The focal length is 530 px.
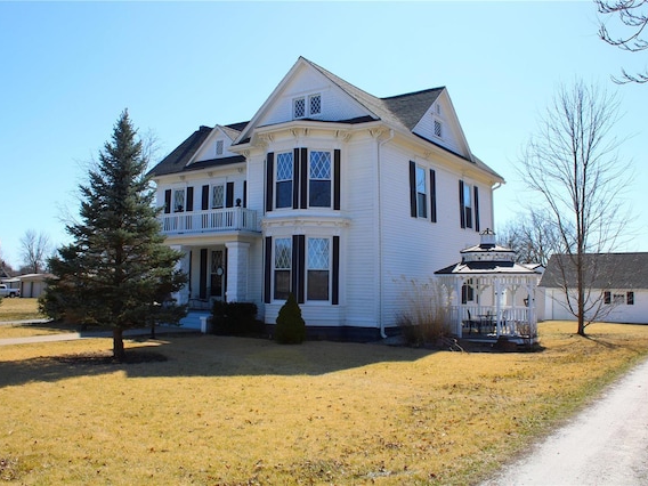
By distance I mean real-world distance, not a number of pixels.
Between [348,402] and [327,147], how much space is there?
38.7ft

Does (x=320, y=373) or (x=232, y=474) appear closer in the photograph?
(x=232, y=474)

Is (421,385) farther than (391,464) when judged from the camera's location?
Yes

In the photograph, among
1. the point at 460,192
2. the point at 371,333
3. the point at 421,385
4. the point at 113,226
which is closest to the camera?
the point at 421,385

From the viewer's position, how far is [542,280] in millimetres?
37721

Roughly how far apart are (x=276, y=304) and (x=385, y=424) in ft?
39.1

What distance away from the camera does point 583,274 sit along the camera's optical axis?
911 inches

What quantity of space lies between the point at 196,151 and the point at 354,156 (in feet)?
34.3

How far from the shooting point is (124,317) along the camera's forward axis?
13412 mm

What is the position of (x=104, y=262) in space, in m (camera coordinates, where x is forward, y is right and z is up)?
(13.67, -5.63, -0.51)

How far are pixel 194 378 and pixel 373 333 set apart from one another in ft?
27.7

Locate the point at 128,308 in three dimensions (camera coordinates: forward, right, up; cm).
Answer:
(1361, -499, -167)

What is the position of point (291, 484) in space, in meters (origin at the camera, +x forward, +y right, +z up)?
(5.28, -0.32, -2.39)

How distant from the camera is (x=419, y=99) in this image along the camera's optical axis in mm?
22742

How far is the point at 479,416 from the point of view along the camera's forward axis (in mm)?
7849

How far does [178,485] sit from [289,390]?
4.60 meters

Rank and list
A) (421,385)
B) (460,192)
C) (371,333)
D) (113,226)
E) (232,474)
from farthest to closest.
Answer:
(460,192) > (371,333) > (113,226) > (421,385) > (232,474)

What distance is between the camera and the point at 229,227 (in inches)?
823

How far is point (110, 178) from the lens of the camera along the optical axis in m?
14.2

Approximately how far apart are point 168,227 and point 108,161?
30.5ft

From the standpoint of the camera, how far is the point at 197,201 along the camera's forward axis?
25753mm

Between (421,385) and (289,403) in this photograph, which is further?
(421,385)

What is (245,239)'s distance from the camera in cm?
2090
